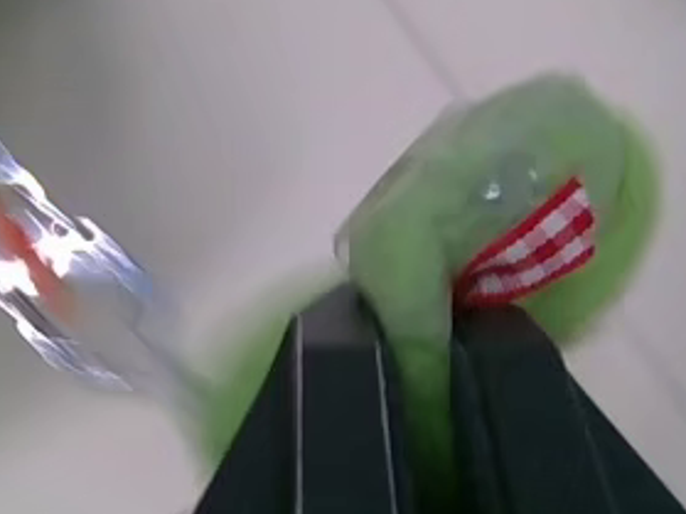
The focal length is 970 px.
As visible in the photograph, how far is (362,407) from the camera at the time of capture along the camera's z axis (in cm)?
6.9

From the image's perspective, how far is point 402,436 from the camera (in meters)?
0.07

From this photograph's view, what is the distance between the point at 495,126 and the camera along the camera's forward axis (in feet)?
0.31

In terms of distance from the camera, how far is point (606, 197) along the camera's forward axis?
0.10 m

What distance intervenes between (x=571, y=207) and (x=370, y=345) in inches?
1.16

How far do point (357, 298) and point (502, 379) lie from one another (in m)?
0.02

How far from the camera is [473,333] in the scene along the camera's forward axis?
0.259 feet

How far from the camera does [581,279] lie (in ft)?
0.31

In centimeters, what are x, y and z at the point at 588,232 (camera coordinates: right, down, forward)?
(2.4, -0.2, 9.5)

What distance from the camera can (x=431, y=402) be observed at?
0.08 m

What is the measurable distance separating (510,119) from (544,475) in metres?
0.04

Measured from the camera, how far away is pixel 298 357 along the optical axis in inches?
2.90

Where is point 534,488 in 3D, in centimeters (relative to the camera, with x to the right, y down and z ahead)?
(1.3, 1.5, 6.5)

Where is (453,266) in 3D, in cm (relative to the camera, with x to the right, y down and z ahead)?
(1.0, 0.1, 8.6)

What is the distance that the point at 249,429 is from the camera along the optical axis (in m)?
0.07
